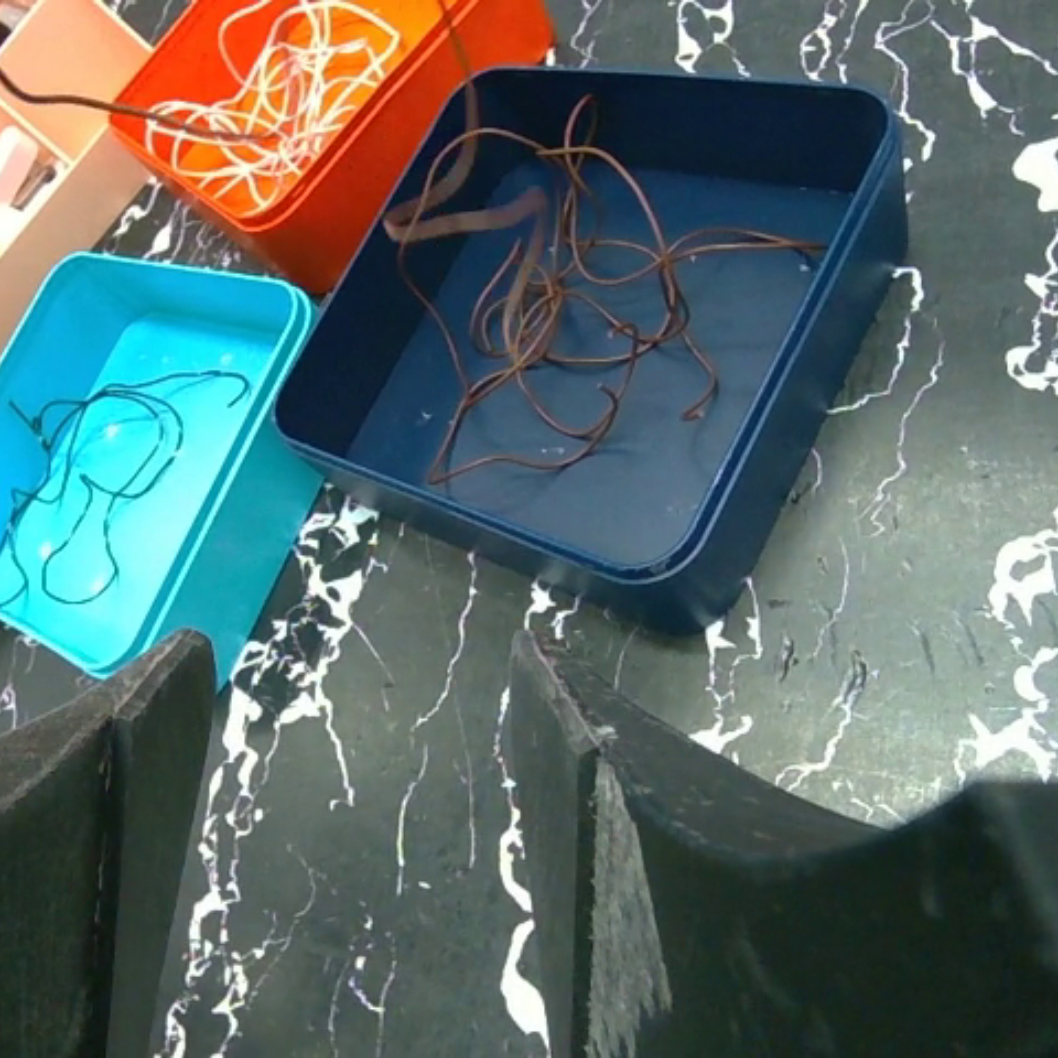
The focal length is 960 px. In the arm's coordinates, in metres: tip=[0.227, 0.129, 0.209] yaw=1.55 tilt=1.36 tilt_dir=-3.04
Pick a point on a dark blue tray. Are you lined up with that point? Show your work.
Dark blue tray: pixel (770, 155)
Where the gripper would land if lowered vertically: (677, 830)
Gap right in the image ≈ 0.074 m
Gap up in the image ≈ 0.239 m
Image right, in the arm's axes = (cos(yaw), sin(yaw)) = (cos(1.55), sin(1.55)) = (0.021, 1.000)
Image up, in the arm's axes = (-sin(yaw), cos(yaw)) = (-1.000, 0.021)
Move = gap right · image right + gap up · image up = 0.074 · (0.021, 1.000) + 0.239 · (-1.000, 0.021) = (-0.237, 0.079) m
Goal = tip + move = (0.227, 0.129) + (-0.237, 0.079) = (-0.010, 0.208) m
Length of the move = √((-0.237)² + 0.079²) = 0.250 m
Lined up (within 0.02 m)? 0.250 ≥ 0.02, so no
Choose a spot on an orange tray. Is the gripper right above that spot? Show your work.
Orange tray: pixel (303, 232)
Where the gripper would land if lowered vertically: (677, 830)
Gap right in the image ≈ -0.126 m
Gap up in the image ≈ 0.273 m
Image right, in the arm's axes = (cos(yaw), sin(yaw)) = (cos(1.55), sin(1.55)) = (0.021, 1.000)
Image up, in the arm's axes = (-sin(yaw), cos(yaw)) = (-1.000, 0.021)
Move = gap right · image right + gap up · image up = -0.126 · (0.021, 1.000) + 0.273 · (-1.000, 0.021) = (-0.276, -0.120) m
Goal = tip + move = (0.227, 0.129) + (-0.276, -0.120) = (-0.049, 0.009) m
Length of the move = √((-0.276)² + (-0.120)²) = 0.301 m
Lined up (within 0.02 m)? 0.301 ≥ 0.02, so no
